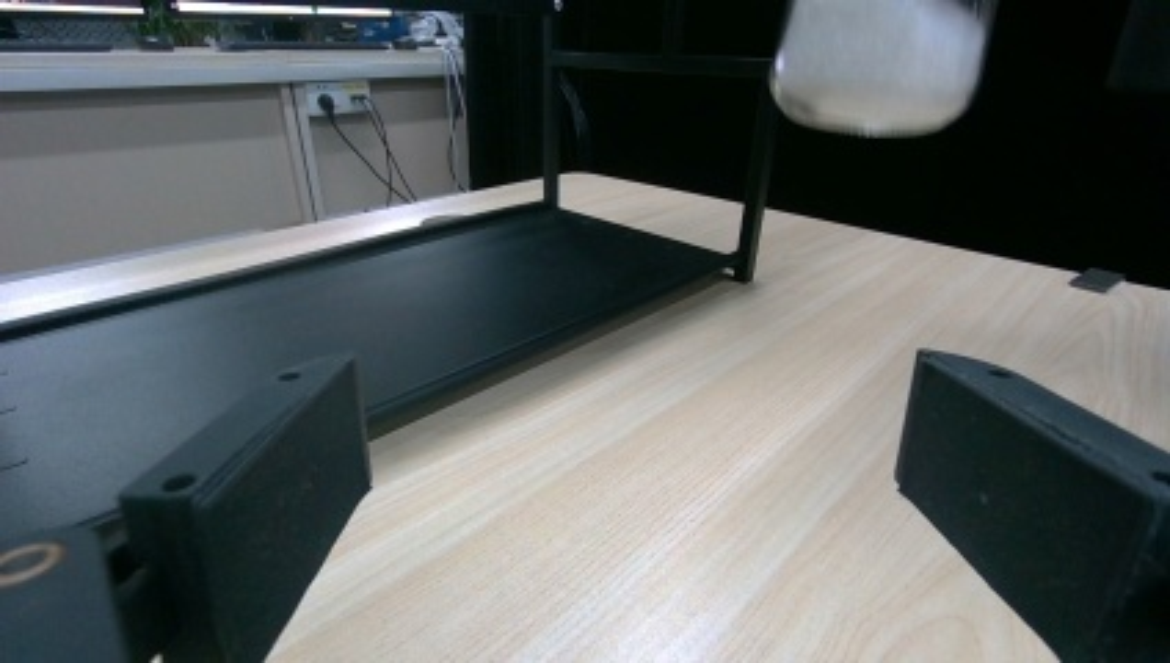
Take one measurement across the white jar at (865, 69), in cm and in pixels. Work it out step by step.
Actual size ≈ 6.6 cm
Opposite edges: (774, 69), (980, 69)
Apparent size = 980 − 774 = 206 px
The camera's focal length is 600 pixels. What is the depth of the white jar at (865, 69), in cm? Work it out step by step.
Depth = focal length × actual size ÷ apparent size = 600 × 6.6 ÷ 206 = 19.2 cm
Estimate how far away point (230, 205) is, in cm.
152.3
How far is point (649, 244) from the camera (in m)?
0.46
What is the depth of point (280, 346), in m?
0.32
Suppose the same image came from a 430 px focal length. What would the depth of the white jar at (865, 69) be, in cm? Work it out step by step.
Depth = focal length × actual size ÷ apparent size = 430 × 6.6 ÷ 206 = 13.8 cm
